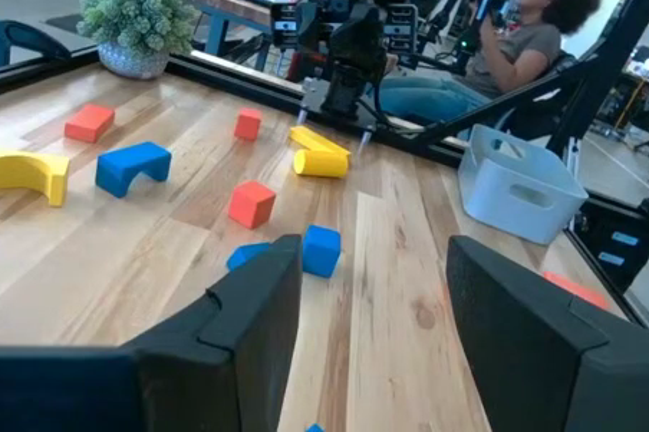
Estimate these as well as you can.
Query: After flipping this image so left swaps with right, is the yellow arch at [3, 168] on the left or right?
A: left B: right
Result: B
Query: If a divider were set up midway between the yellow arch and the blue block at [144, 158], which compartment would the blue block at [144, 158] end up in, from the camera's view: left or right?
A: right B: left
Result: A
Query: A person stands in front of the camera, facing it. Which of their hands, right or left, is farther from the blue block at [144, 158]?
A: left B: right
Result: A
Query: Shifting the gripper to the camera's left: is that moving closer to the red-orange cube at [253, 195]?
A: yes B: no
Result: A
